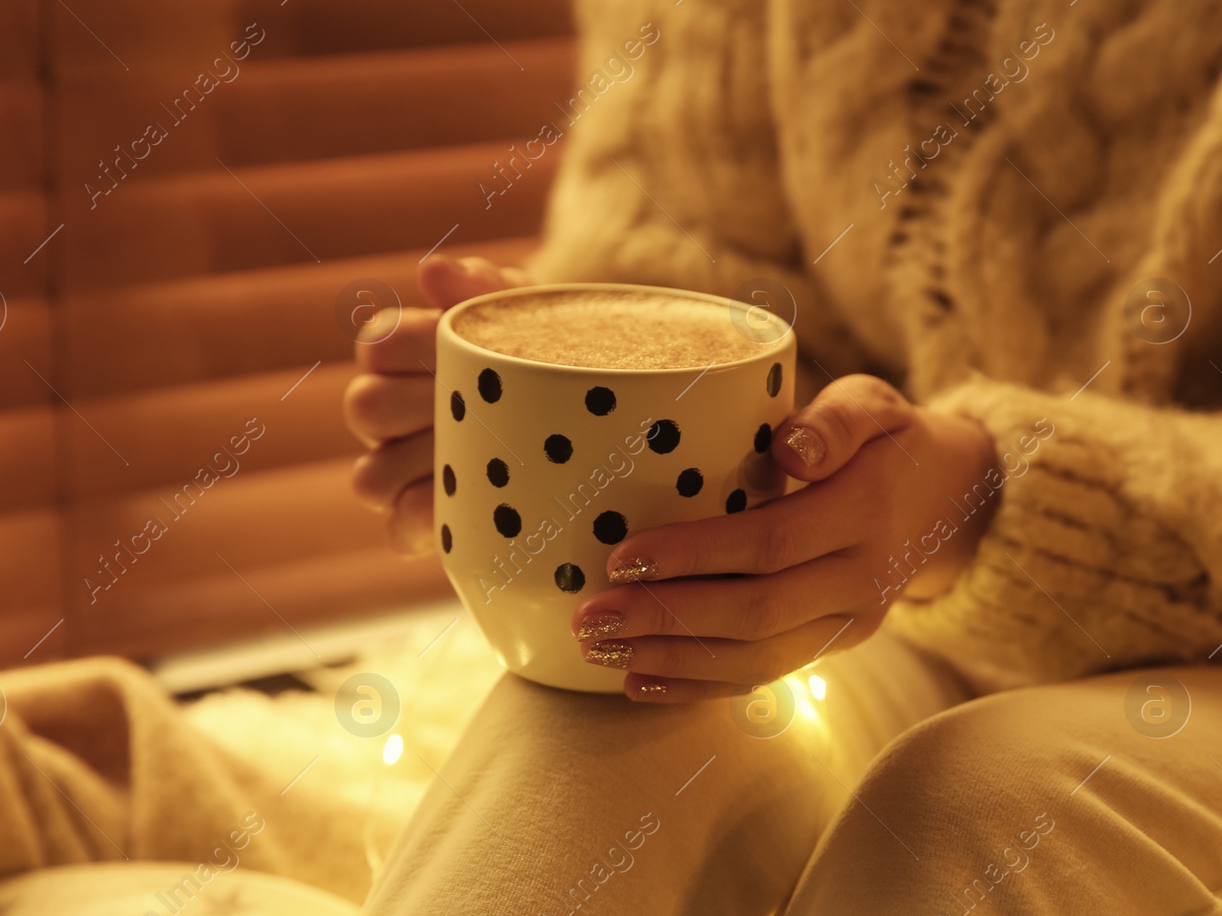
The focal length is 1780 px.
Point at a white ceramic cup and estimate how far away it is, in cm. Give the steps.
Position in the image: (589, 471)
Edge pixels: (451, 574), (786, 322)
Span in pixels = sqrt((786 - 451)**2 + (574 - 322)**2) = 419 px
Physical span ~ 11.0 cm
Depth = focal length * physical span / span in pixels = 1780 * 11.0 / 419 = 46.7 cm
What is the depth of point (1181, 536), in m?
0.56
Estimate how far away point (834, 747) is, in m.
0.56
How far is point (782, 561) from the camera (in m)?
0.48
